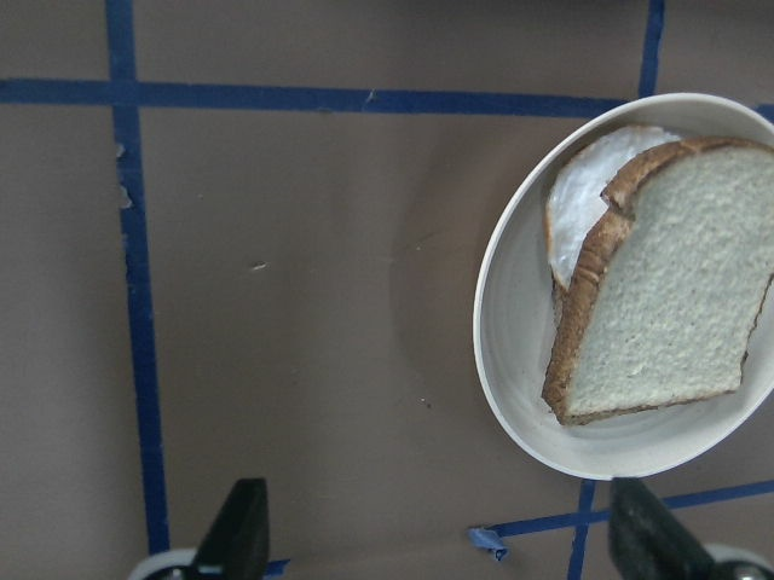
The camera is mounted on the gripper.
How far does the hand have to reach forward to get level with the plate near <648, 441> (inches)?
Around 6.1 in.
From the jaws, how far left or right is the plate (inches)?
Right by 5.2 in.
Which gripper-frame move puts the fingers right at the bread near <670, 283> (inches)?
Right by 4.5 in, up by 2.0 in and forward by 4.1 in.
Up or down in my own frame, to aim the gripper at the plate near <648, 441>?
Down.
